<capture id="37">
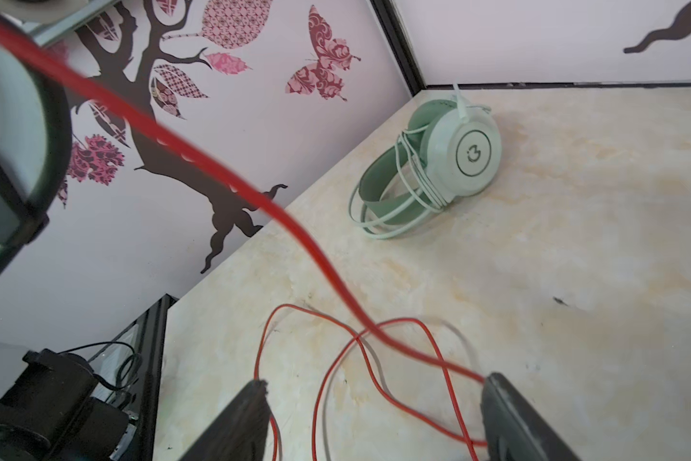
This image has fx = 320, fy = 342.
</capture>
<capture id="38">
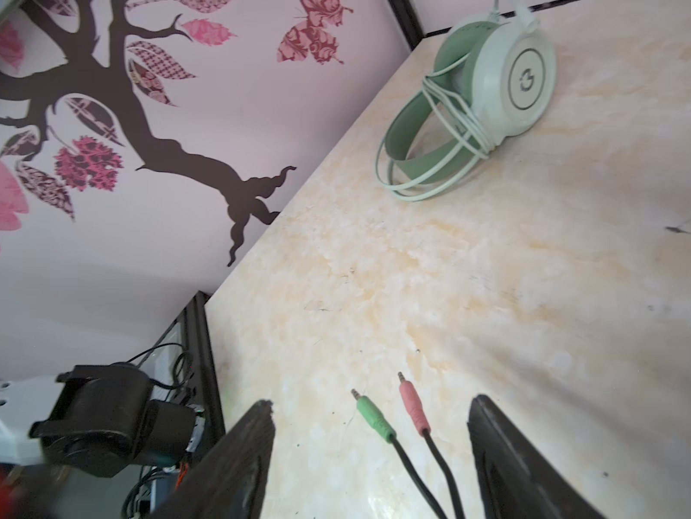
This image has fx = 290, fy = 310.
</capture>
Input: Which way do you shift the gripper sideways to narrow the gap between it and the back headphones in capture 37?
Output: right
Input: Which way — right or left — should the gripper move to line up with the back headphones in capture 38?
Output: right
